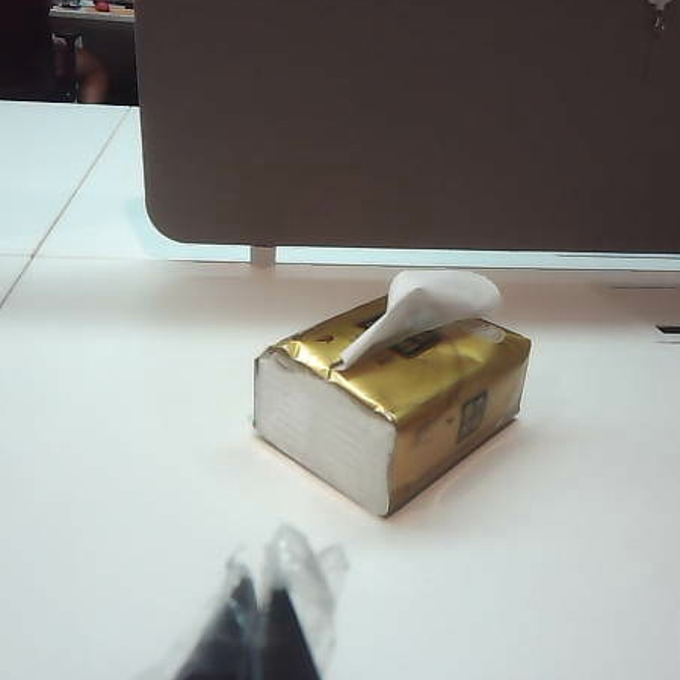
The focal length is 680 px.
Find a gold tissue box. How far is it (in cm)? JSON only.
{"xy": [378, 426], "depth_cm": 32.7}
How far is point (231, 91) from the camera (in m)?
0.541
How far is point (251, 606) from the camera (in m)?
0.290
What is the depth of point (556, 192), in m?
0.622
